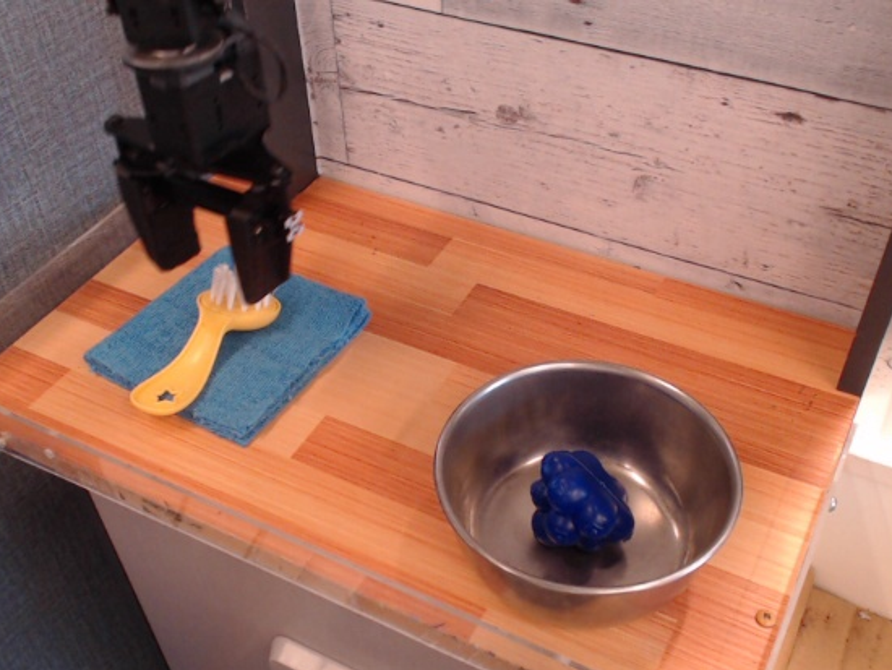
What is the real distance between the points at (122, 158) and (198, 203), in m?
0.049
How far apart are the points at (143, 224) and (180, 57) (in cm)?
9.6
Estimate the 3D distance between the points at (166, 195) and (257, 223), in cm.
6.1
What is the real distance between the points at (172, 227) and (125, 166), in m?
0.037
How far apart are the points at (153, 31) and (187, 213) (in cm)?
10.7
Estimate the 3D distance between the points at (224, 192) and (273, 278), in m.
0.044
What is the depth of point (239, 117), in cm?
41.8
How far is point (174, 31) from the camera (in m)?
0.377
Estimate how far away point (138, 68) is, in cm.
38.0
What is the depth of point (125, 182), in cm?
43.9
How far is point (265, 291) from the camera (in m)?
0.446
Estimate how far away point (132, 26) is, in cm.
37.7
